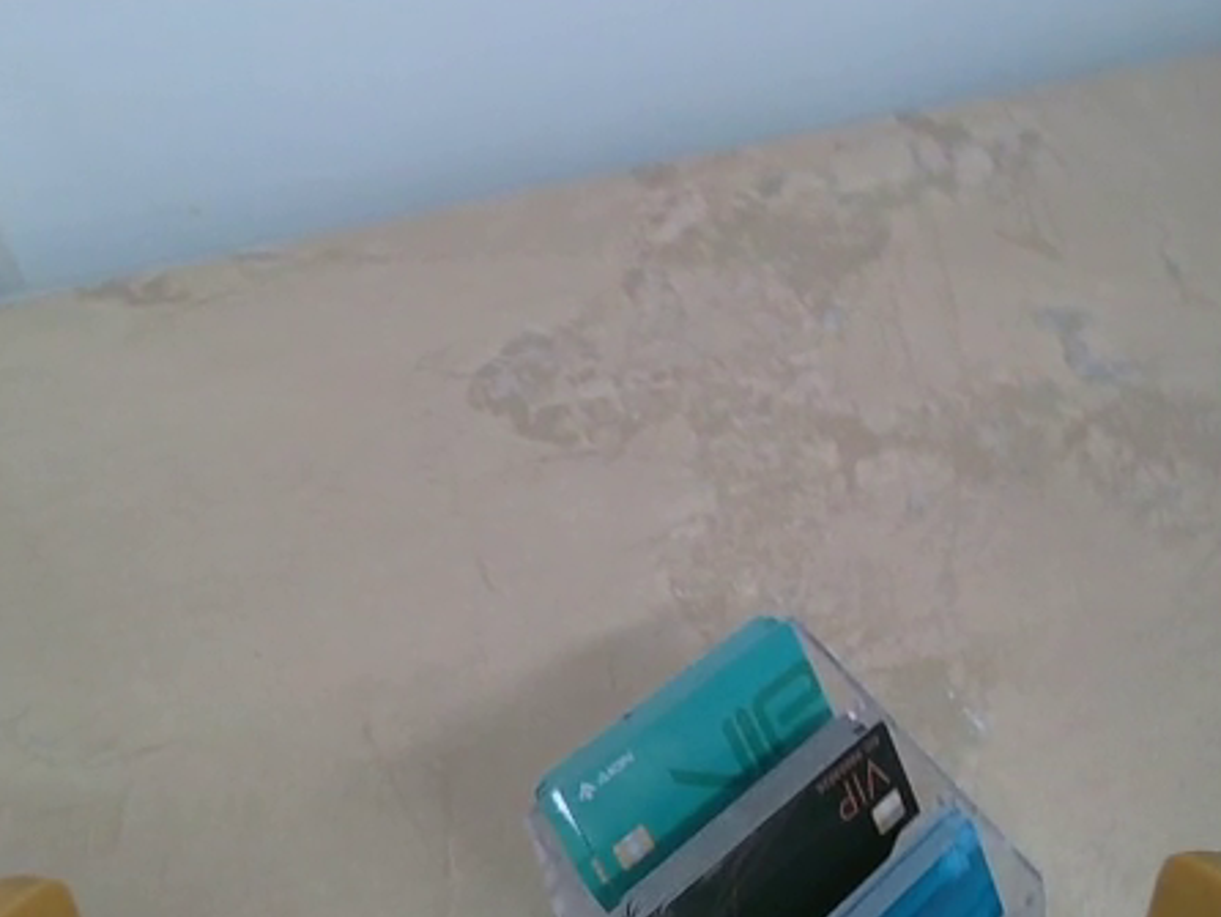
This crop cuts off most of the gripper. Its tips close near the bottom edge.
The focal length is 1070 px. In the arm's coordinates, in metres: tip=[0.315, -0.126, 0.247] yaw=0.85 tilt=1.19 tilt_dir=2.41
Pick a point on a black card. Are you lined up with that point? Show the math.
Black card: pixel (765, 896)
Going straight down, the gripper lands: below the image
Offset right in the image ≈ 0.048 m
Offset up in the image ≈ 0.078 m
Image right, in the arm's axes = (cos(yaw), sin(yaw)) = (cos(0.85), sin(0.85)) = (0.660, 0.751)
Image up, in the arm's axes = (-sin(yaw), cos(yaw)) = (-0.751, 0.660)
Move = offset right * image right + offset up * image up = 0.048 * (0.660, 0.751) + 0.078 * (-0.751, 0.660) = (-0.027, 0.088) m
Target = tip + move = (0.315, -0.126) + (-0.027, 0.088) = (0.288, -0.038) m
Length of the move = sqrt((-0.027)^2 + 0.088^2) = 0.092 m
Lined up (within 0.02 m)? 0.092 >= 0.02, so no
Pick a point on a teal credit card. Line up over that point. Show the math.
Teal credit card: pixel (669, 767)
Going straight down, the gripper lands: below the image
Offset right in the image ≈ 0.023 m
Offset up in the image ≈ 0.109 m
Image right, in the arm's axes = (cos(yaw), sin(yaw)) = (cos(0.85), sin(0.85)) = (0.660, 0.751)
Image up, in the arm's axes = (-sin(yaw), cos(yaw)) = (-0.751, 0.660)
Move = offset right * image right + offset up * image up = 0.023 * (0.660, 0.751) + 0.109 * (-0.751, 0.660) = (-0.067, 0.089) m
Target = tip + move = (0.315, -0.126) + (-0.067, 0.089) = (0.248, -0.037) m
Length of the move = sqrt((-0.067)^2 + 0.089^2) = 0.111 m
Already lined up (within 0.02 m)? 0.111 >= 0.02, so no
